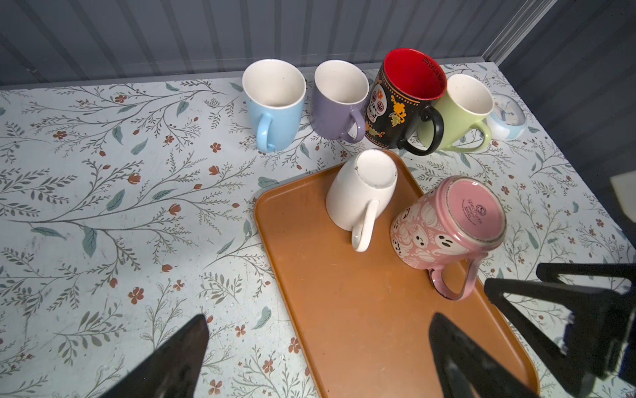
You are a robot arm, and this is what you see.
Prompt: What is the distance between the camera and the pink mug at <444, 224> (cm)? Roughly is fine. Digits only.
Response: 24

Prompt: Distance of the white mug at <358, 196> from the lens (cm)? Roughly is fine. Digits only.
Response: 27

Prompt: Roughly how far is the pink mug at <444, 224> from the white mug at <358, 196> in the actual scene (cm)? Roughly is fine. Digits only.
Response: 10

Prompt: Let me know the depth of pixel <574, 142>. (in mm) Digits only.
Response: 506

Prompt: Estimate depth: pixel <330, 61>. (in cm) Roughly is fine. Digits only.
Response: 35

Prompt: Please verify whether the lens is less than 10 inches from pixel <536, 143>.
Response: nope

